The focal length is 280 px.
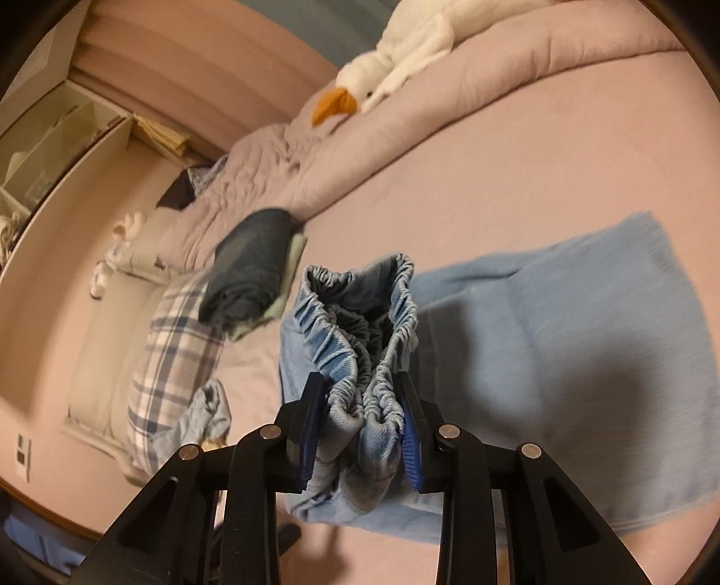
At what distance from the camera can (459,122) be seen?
33.0 centimetres

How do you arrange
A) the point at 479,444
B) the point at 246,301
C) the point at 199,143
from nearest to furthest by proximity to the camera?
1. the point at 479,444
2. the point at 246,301
3. the point at 199,143

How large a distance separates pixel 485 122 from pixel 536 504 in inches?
16.00

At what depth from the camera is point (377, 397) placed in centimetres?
10.4

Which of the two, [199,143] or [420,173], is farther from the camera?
[199,143]

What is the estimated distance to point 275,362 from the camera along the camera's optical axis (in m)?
0.403

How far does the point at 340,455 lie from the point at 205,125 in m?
1.664

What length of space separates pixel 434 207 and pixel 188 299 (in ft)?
2.091

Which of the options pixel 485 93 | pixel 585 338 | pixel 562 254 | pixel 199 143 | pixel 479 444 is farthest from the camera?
pixel 199 143

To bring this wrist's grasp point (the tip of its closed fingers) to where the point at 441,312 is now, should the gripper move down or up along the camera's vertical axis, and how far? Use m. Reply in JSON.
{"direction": "up", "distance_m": 0.034}

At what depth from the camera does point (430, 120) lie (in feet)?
1.126

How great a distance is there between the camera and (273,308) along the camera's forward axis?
46.2 cm

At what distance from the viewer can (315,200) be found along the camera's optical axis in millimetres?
506

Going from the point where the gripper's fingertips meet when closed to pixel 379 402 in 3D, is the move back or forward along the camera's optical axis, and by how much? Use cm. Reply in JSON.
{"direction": "back", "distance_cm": 2.8}

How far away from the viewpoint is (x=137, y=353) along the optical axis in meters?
0.744

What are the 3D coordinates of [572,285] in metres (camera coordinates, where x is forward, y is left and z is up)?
(0.138, -0.134, 0.015)

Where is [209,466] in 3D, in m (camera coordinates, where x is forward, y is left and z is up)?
(0.063, 0.044, -0.046)

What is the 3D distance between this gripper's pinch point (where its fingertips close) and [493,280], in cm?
11.7

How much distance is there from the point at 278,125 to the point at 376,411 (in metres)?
1.289

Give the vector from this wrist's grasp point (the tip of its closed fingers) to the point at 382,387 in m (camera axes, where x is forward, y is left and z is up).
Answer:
(-0.023, -0.008, 0.006)

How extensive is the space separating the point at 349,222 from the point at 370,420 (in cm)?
38.0

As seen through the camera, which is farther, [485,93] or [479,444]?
[485,93]

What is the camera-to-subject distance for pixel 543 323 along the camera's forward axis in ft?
0.472

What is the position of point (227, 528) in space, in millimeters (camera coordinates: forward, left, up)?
(41, 28, -47)

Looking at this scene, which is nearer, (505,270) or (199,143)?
(505,270)

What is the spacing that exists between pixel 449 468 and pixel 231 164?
1264 mm

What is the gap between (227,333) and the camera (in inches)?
23.90
